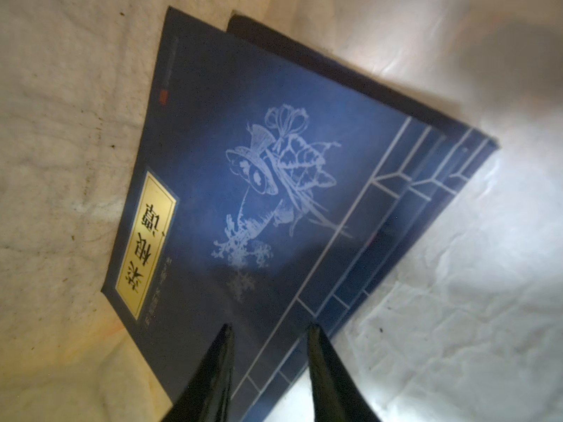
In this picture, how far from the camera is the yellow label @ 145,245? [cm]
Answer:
15.5
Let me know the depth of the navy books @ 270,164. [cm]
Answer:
10.6
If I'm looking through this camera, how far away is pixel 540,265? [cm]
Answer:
8.6
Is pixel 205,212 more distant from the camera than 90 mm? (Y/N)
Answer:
Y
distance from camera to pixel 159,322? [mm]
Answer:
160
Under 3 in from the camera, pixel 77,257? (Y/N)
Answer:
N
